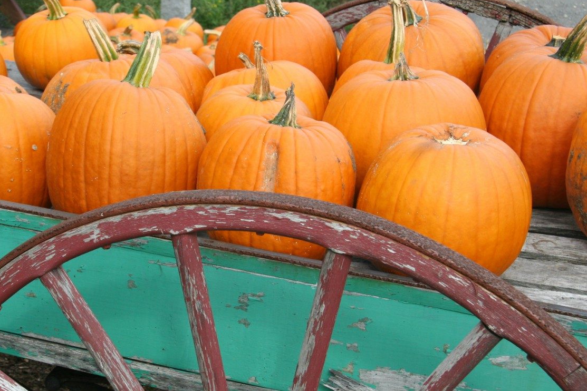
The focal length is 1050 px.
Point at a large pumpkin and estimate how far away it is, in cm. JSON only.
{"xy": [123, 139], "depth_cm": 173.8}
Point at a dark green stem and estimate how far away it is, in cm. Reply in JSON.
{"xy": [260, 77], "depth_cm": 189.5}
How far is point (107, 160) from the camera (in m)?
1.748
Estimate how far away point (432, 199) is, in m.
1.626
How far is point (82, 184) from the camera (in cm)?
177.6
